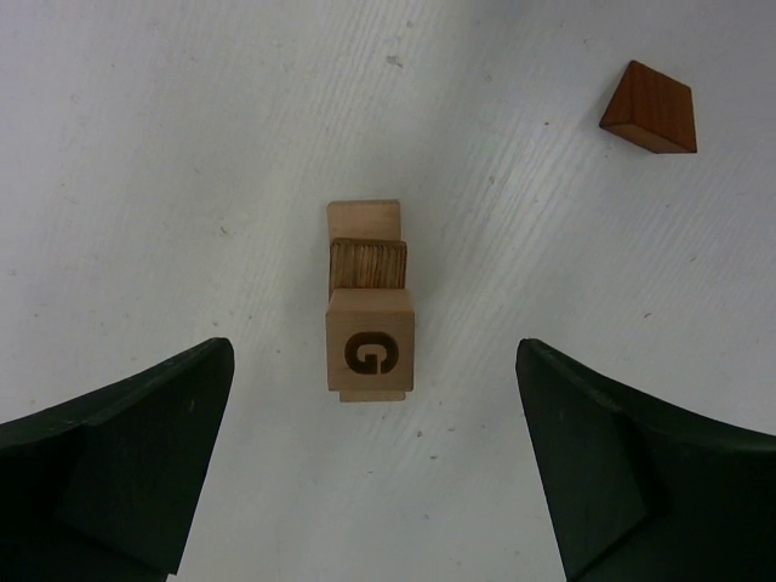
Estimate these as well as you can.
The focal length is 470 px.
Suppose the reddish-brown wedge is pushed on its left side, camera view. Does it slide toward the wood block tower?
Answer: no
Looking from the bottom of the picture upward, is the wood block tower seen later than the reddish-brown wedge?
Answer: no
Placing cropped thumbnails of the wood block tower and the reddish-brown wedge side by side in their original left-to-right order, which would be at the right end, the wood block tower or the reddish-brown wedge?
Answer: the reddish-brown wedge
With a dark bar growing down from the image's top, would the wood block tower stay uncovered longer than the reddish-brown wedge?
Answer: yes
